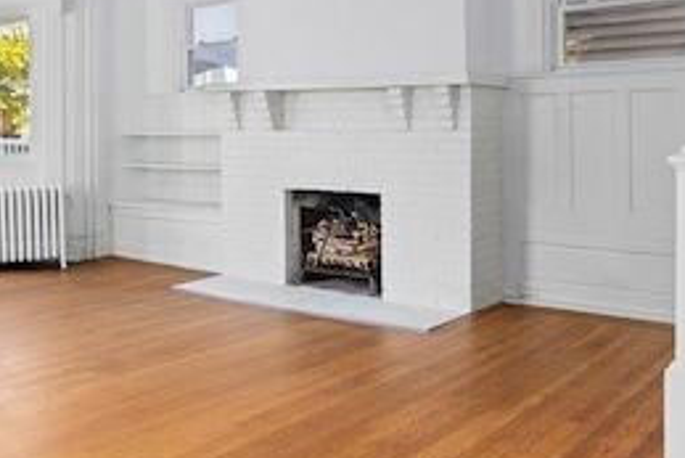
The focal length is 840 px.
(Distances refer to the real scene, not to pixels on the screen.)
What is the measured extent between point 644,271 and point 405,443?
103 inches

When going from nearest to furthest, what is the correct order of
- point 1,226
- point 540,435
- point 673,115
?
1. point 540,435
2. point 673,115
3. point 1,226

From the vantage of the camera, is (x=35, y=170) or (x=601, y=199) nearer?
(x=601, y=199)

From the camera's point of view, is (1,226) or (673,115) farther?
(1,226)

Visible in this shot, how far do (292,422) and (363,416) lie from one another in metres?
0.29

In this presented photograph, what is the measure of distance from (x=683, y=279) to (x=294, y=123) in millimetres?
3656

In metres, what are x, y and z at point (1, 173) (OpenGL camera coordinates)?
(-2.97, 0.48, -6.96)

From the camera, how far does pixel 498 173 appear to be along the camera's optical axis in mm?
5670

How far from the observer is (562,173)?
18.2ft

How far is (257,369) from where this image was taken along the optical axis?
4083 millimetres

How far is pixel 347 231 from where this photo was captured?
6.08 meters

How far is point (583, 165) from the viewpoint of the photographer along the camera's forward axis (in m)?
5.45

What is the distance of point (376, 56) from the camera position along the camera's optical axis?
5561 millimetres

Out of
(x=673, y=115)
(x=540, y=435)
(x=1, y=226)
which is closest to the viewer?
(x=540, y=435)

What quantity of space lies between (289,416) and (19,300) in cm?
288

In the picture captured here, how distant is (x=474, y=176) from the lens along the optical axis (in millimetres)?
5387

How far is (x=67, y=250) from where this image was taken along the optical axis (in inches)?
282

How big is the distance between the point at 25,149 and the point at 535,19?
433 centimetres

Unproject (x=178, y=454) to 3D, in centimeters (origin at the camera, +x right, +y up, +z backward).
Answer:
(-59, -79, -301)

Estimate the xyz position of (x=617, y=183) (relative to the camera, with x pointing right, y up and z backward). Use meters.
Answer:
(1.59, 0.29, -5.33)

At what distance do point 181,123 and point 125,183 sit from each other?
80 cm

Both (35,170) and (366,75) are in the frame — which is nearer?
(366,75)

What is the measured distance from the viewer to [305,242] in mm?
6271
